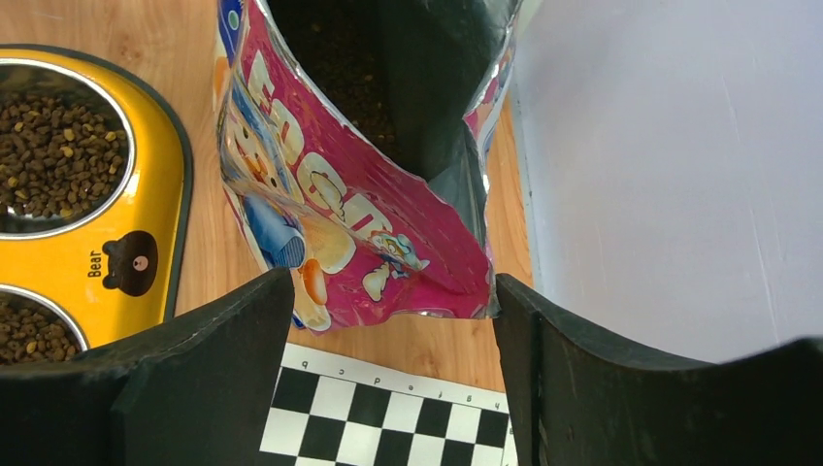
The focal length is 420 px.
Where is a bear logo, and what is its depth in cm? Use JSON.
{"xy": [129, 251], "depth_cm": 32.3}
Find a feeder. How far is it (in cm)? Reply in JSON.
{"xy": [89, 252], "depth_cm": 31.1}
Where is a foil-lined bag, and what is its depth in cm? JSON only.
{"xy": [386, 189], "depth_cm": 13.8}
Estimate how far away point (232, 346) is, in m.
0.100
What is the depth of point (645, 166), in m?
0.402
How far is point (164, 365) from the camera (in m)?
0.073
